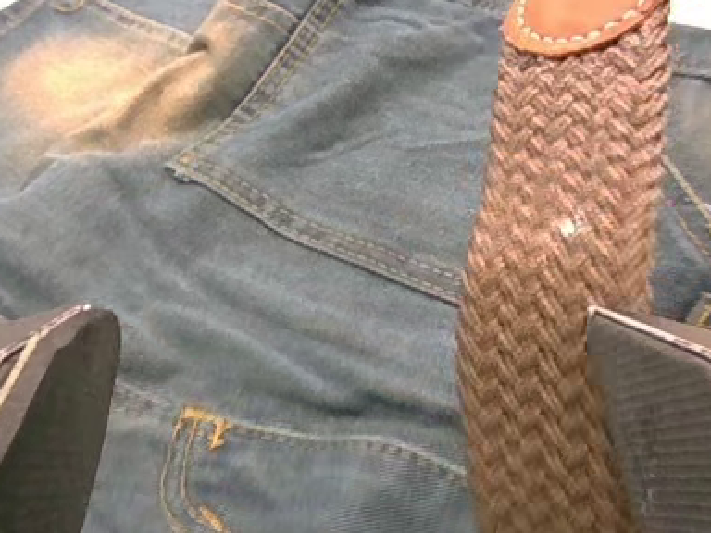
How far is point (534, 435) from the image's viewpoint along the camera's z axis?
0.129 meters

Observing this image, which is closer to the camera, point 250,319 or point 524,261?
point 524,261

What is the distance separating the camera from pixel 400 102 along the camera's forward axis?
31.4cm

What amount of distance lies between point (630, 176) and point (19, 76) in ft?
1.110

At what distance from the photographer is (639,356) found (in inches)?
3.84

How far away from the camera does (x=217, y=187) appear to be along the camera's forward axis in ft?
0.930

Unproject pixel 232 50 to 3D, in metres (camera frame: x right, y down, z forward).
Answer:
(-0.056, -0.097, 0.330)

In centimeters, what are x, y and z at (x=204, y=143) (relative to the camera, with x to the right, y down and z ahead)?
(-6.3, -5.1, 30.1)

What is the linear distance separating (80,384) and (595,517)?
84 millimetres

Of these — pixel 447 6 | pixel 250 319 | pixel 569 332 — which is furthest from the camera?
pixel 447 6

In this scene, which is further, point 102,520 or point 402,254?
point 402,254

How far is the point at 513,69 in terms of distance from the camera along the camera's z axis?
0.142 m

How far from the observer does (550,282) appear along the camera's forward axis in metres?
0.135

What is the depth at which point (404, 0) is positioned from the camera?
0.347 meters

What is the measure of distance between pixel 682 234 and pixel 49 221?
0.737 feet

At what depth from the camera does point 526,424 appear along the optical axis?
0.129 metres

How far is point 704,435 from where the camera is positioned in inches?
3.08

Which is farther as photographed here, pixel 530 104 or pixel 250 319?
pixel 250 319

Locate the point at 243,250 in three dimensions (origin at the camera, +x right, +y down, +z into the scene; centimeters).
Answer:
(-4.2, -0.6, 26.8)

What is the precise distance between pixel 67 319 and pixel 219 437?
0.447 feet

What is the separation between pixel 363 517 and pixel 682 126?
0.604ft

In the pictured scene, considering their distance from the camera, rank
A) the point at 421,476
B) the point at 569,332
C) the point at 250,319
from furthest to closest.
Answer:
the point at 250,319 → the point at 421,476 → the point at 569,332

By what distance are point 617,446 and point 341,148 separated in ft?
0.701
